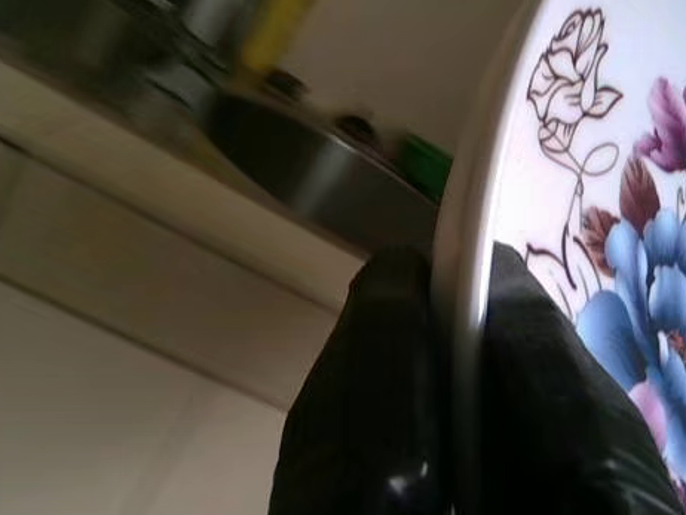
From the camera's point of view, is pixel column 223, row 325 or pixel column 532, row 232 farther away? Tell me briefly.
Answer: Pixel column 223, row 325 sits farther back.
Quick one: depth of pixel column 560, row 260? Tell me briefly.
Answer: It's 12.0 centimetres away.
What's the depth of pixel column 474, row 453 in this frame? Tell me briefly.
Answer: I'd say 6.7 centimetres.
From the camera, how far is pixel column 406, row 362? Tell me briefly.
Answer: Depth: 6.3 centimetres.
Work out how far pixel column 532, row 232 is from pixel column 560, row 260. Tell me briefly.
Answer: 0.9 centimetres
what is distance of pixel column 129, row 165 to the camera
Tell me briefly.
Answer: Pixel column 129, row 165 sits about 33.3 centimetres away.
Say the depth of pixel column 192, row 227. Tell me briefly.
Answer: Roughly 32.5 centimetres from the viewpoint.
